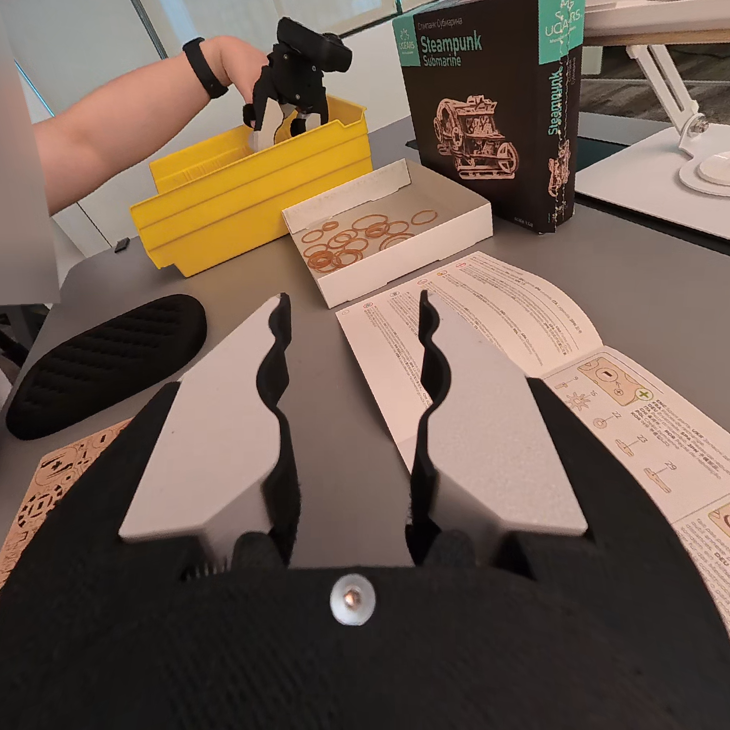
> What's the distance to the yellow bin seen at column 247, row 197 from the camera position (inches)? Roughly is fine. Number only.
17
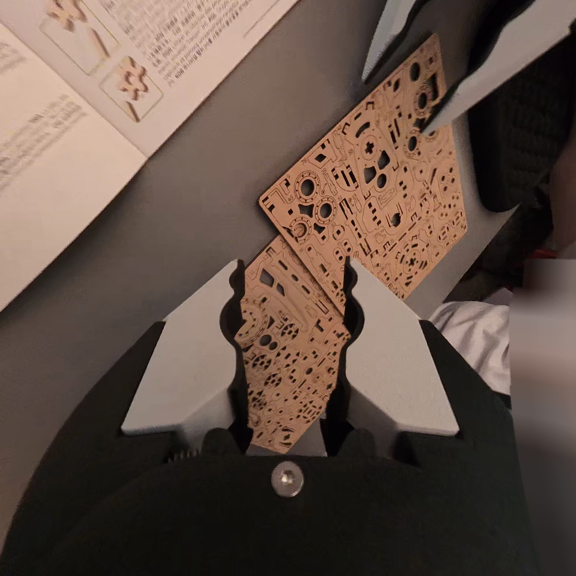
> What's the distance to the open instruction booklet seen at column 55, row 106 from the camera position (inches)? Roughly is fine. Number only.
4
